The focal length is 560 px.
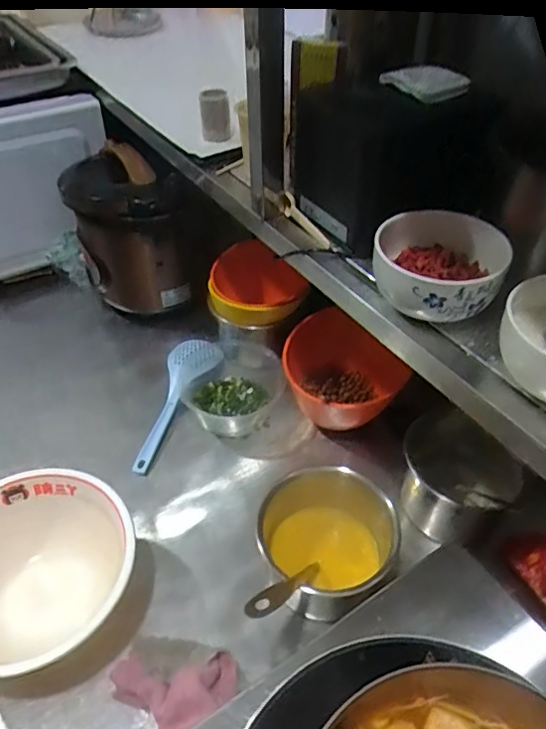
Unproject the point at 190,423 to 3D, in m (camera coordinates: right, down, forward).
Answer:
(-0.113, 0.081, 0.765)

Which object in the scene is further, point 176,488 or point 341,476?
point 176,488

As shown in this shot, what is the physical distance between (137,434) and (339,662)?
39.0 centimetres

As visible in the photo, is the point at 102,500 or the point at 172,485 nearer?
the point at 102,500

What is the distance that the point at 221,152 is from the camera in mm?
702

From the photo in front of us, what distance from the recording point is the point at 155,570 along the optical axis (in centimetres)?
62.4

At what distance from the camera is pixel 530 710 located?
1.262ft

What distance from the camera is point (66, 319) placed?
3.055 ft

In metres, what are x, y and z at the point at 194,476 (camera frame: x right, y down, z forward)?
(-0.101, 0.143, 0.714)

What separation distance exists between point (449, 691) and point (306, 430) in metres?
0.392

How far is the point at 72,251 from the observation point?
0.954m

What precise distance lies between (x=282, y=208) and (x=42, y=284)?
1.829 ft

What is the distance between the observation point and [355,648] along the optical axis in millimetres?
441

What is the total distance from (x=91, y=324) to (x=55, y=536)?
1.321 ft

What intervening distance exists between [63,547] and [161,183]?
18.13 inches

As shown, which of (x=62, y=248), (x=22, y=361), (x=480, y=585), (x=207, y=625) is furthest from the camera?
(x=62, y=248)

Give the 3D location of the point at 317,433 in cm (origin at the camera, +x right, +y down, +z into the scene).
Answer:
(5.9, 9.2, 74.1)

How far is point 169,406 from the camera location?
2.495 feet

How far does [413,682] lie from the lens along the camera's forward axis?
0.384m

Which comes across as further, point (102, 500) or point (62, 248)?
point (62, 248)

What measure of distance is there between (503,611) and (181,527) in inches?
14.26

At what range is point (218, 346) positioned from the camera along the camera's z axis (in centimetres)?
81.9

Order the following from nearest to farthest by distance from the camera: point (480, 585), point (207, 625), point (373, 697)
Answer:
point (373, 697)
point (480, 585)
point (207, 625)
